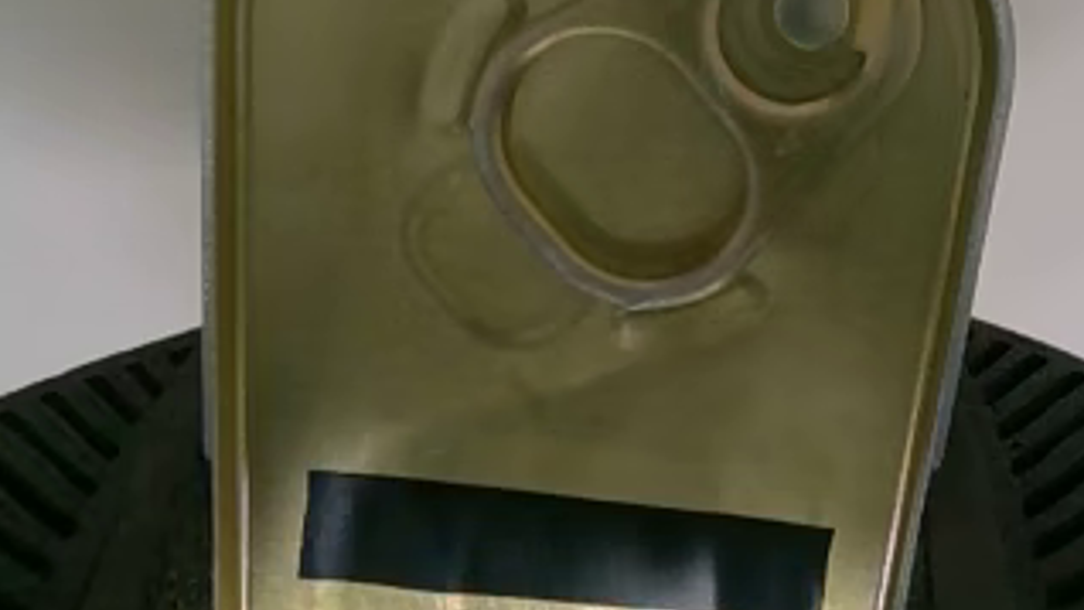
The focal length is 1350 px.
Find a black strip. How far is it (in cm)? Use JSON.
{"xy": [397, 533], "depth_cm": 9.6}
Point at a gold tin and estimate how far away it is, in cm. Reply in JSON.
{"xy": [608, 83], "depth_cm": 9.0}
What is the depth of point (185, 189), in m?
0.170
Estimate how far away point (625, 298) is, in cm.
9.2
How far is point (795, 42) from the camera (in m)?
0.089
